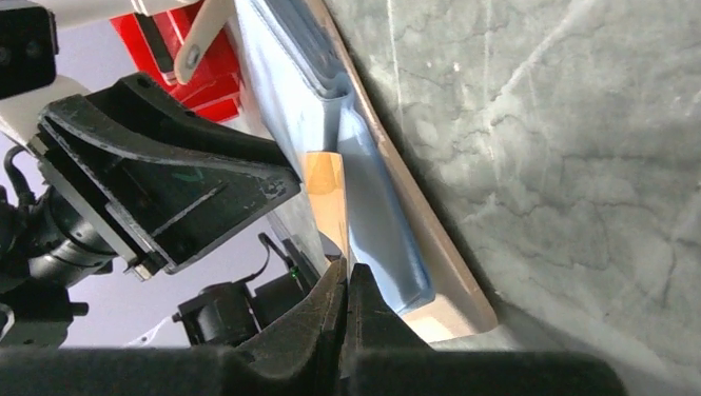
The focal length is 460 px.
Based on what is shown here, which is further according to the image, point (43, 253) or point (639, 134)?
point (43, 253)

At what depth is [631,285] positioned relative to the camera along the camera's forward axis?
6.9 centimetres

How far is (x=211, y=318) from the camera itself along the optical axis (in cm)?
49.6

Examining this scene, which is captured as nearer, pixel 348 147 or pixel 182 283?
pixel 348 147

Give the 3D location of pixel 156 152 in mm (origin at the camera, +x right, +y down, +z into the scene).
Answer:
(-93, -22, 224)

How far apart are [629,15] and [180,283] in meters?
0.830

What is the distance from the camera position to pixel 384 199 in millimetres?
134

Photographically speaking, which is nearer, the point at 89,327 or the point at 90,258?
the point at 90,258

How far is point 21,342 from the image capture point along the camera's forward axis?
0.301 meters

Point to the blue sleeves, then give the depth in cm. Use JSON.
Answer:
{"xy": [377, 216], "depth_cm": 14.0}

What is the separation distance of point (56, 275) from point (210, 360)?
30.9cm

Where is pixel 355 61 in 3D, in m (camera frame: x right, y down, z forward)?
(0.002, -0.040, 0.137)

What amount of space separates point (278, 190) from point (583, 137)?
0.173 m

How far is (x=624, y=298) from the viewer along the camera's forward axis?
7.2cm

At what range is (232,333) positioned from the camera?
0.488 meters

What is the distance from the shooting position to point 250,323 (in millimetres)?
504

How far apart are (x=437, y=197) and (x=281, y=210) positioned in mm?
447

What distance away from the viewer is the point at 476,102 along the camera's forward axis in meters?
0.088
